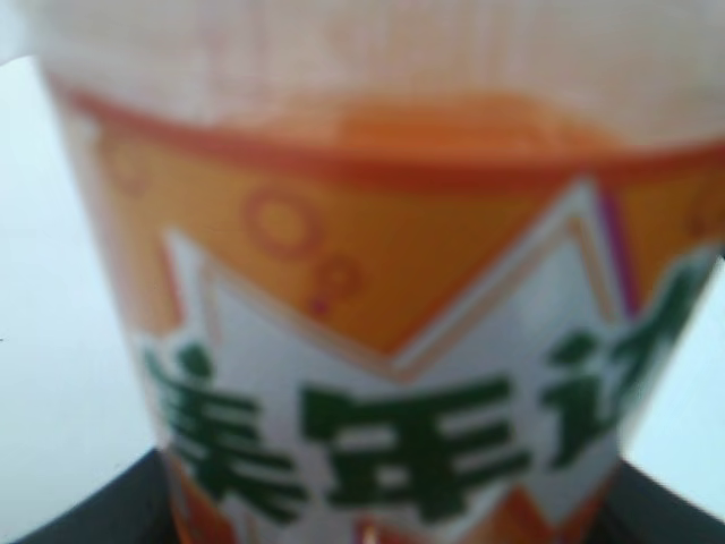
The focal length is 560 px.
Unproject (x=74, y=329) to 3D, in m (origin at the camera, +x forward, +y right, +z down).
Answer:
(0.210, -0.107, 0.028)

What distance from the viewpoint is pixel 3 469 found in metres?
0.167

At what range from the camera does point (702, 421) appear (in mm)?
195

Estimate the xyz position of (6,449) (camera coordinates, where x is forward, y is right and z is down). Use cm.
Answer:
(17.3, -11.0, 6.0)

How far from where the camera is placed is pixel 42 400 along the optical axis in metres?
0.185

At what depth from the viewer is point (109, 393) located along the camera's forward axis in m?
0.184

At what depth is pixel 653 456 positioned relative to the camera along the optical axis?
0.186m

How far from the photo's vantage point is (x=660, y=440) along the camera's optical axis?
19.1 cm

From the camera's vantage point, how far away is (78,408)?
0.594 ft

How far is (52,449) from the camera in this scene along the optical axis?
0.171 metres

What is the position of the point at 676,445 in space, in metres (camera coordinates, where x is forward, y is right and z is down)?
(0.187, 0.105, 0.064)

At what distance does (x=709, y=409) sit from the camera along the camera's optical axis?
0.652 ft
